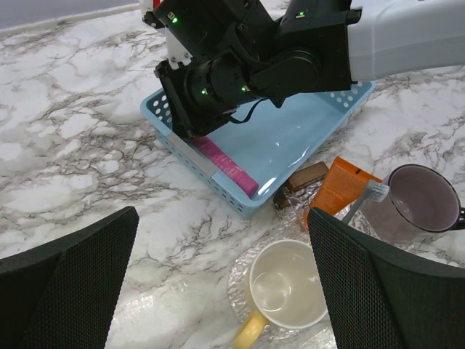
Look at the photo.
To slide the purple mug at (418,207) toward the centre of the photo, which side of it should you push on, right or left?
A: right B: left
A: right
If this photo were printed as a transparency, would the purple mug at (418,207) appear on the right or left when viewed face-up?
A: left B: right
B: right
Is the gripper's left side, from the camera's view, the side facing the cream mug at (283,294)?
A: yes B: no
B: no
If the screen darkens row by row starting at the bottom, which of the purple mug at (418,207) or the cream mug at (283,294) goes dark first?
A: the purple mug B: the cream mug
B: the cream mug
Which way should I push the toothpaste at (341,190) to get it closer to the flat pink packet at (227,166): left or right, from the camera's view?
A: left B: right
A: left
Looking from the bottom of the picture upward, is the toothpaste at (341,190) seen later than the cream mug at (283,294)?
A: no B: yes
B: yes
